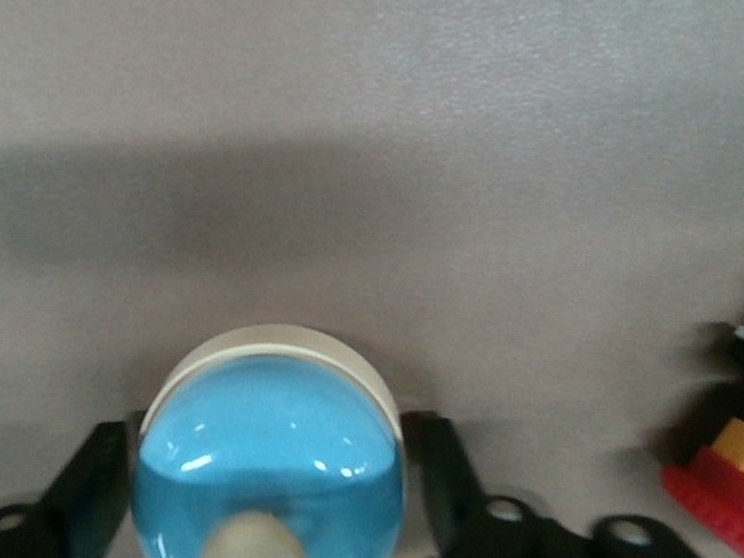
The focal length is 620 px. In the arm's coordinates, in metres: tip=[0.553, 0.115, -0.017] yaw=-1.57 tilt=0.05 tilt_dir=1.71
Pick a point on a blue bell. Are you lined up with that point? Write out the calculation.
Blue bell: pixel (268, 462)
Spot straight below the gripper: (273, 441)
Offset right in the picture ≈ 0.004 m
Offset up in the picture ≈ 0.019 m (as if seen from straight overhead; perspective puts the point's pixel below the landing spot)
Picture right, in the arm's axes = (cos(yaw), sin(yaw)) = (cos(-1.57), sin(-1.57)) = (0.001, -1.000)
Picture up, in the arm's axes = (-sin(yaw), cos(yaw)) = (1.000, 0.001)
Move = offset right × picture right + offset up × picture up = 0.004 × (0.001, -1.000) + 0.019 × (1.000, 0.001) = (0.019, -0.004) m
New position = tip + move = (0.553, 0.115) + (0.019, -0.004) = (0.572, 0.111) m
Length of the move = √(0.019² + (-0.004)²) = 0.019 m
Lined up (within 0.02 m)? 0.019 < 0.02, so yes
